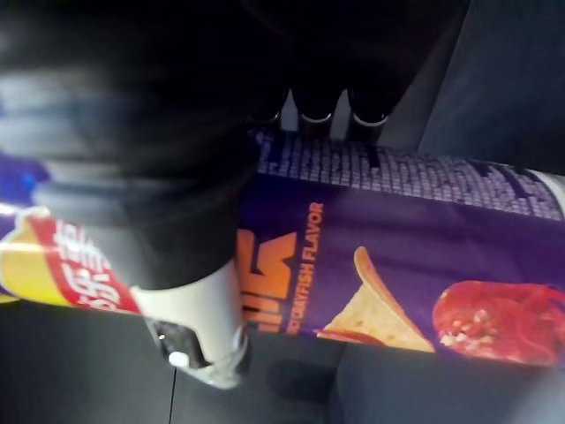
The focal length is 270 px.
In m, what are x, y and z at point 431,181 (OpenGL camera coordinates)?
(0.051, 0.013, -0.087)

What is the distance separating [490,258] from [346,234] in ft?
0.141

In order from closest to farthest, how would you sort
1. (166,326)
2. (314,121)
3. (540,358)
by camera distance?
(166,326) → (540,358) → (314,121)

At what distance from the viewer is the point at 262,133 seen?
9.3cm

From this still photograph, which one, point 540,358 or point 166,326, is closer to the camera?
point 166,326

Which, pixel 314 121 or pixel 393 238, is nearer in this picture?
pixel 393 238

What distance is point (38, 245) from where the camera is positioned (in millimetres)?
77

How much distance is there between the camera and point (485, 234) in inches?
3.11

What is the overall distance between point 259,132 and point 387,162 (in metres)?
0.045

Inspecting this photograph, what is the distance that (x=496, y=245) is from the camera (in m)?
0.078

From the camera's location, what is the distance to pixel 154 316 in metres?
0.066

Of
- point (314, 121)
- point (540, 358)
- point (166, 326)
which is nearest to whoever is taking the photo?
point (166, 326)

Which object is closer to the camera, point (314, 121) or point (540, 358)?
point (540, 358)

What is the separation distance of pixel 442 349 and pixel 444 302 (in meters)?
0.019

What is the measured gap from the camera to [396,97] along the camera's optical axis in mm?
96

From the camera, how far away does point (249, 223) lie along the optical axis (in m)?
0.077

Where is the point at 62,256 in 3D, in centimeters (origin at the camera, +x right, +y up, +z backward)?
(-6.3, -1.0, -7.8)

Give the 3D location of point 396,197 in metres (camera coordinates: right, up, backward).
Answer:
(0.037, 0.008, -0.081)

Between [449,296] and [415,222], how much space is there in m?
0.025

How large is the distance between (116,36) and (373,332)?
96 mm

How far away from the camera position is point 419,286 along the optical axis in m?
0.080

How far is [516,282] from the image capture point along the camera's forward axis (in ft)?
0.258

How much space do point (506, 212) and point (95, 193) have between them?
10.9 centimetres
